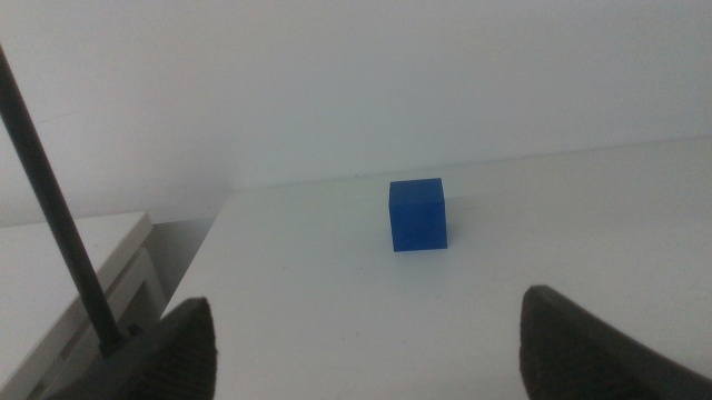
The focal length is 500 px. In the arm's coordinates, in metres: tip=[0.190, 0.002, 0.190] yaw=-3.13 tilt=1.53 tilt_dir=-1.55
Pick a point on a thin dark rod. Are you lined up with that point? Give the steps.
Thin dark rod: pixel (13, 109)
Where the gripper would land if it went straight down: below the image
Gap right in the image ≈ -0.264 m
Gap up in the image ≈ 0.286 m
Image right, in the arm's axes = (cos(yaw), sin(yaw)) = (cos(-3.13), sin(-3.13)) = (-1.000, -0.012)
Image up, in the arm's axes = (-sin(yaw), cos(yaw)) = (0.012, -1.000)
Move = gap right × image right + gap up × image up = -0.264 × (-1.000, -0.012) + 0.286 × (0.012, -1.000) = (0.267, -0.283) m
New position = tip + move = (0.190, 0.002) + (0.267, -0.283) = (0.457, -0.281) m
Length of the move = √(0.267² + (-0.283)²) = 0.389 m
Lined up (within 0.02 m)? 0.389 ≥ 0.02, so no
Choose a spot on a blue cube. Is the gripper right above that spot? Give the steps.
Blue cube: pixel (416, 201)
Where the gripper would land if it went straight down: below the image
Gap right in the image ≈ 0.036 m
Gap up in the image ≈ 0.312 m
Image right, in the arm's axes = (cos(yaw), sin(yaw)) = (cos(-3.13), sin(-3.13)) = (-1.000, -0.012)
Image up, in the arm's axes = (-sin(yaw), cos(yaw)) = (0.012, -1.000)
Move = gap right × image right + gap up × image up = 0.036 × (-1.000, -0.012) + 0.312 × (0.012, -1.000) = (-0.032, -0.312) m
New position = tip + move = (0.190, 0.002) + (-0.032, -0.312) = (0.158, -0.310) m
Length of the move = √((-0.032)² + (-0.312)²) = 0.314 m
Lined up (within 0.02 m)? 0.314 ≥ 0.02, so no
